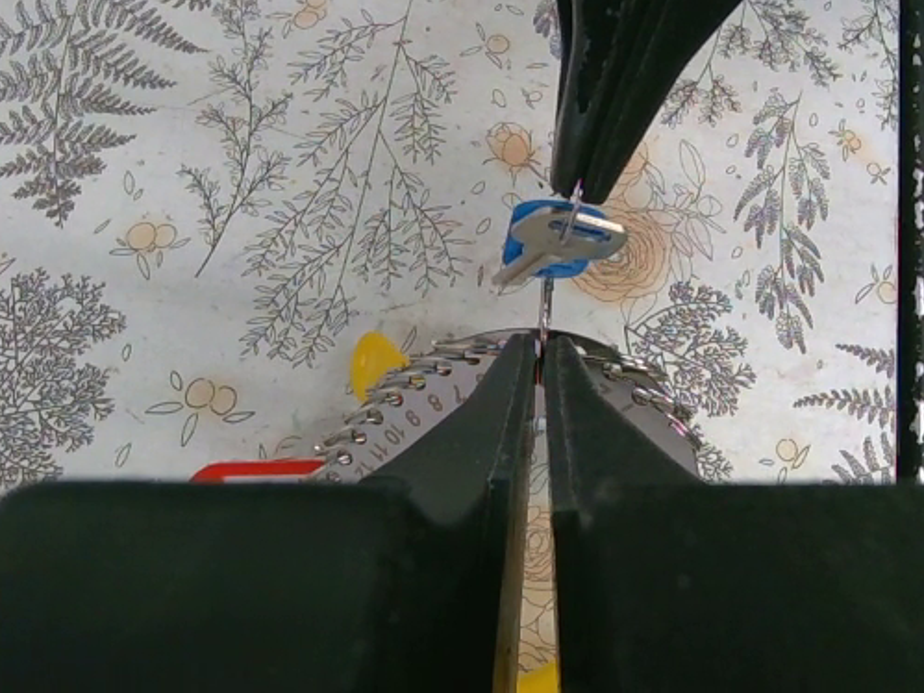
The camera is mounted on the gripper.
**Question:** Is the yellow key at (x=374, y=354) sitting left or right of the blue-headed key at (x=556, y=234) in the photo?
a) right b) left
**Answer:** b) left

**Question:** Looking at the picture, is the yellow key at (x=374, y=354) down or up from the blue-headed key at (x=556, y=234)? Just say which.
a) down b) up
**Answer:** a) down

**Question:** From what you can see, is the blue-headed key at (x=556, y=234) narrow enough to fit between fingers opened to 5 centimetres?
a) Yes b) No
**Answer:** a) Yes

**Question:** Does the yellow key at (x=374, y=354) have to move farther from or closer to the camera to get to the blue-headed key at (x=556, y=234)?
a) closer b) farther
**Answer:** a) closer

